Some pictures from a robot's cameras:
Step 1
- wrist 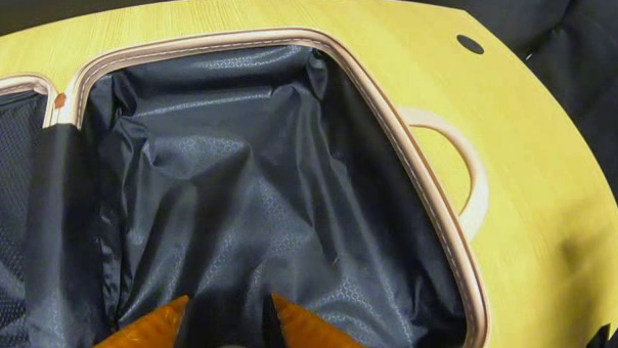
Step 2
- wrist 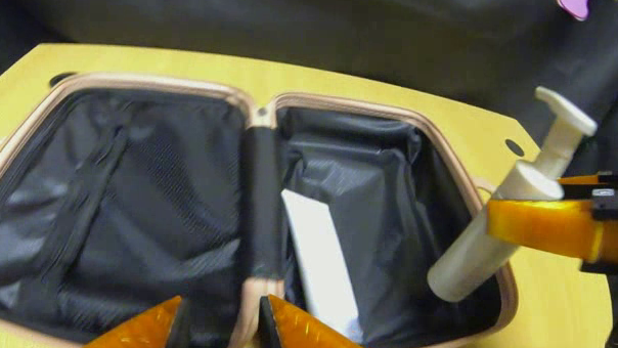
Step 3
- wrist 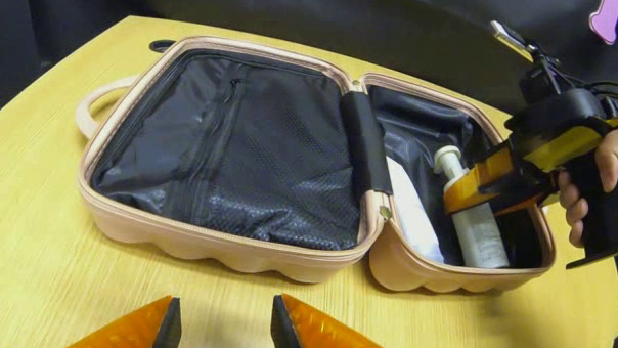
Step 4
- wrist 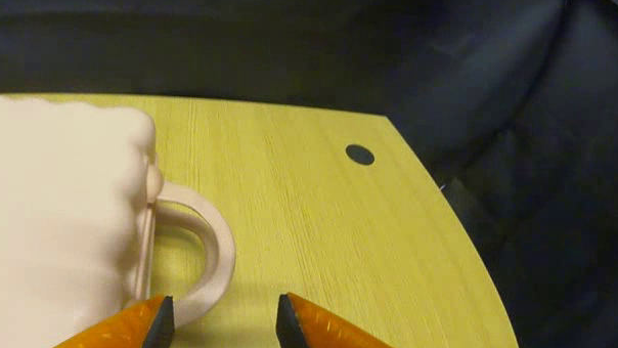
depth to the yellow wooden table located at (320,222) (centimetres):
50.0
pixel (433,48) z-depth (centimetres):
62.7
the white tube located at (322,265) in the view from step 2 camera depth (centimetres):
25.1
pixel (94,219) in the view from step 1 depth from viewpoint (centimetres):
16.1
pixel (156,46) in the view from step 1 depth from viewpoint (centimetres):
21.1
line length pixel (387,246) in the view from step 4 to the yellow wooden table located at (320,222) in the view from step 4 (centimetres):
12.2
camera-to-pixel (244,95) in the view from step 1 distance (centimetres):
28.2
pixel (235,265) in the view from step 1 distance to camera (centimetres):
20.3
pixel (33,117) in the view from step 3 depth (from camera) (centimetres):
23.9
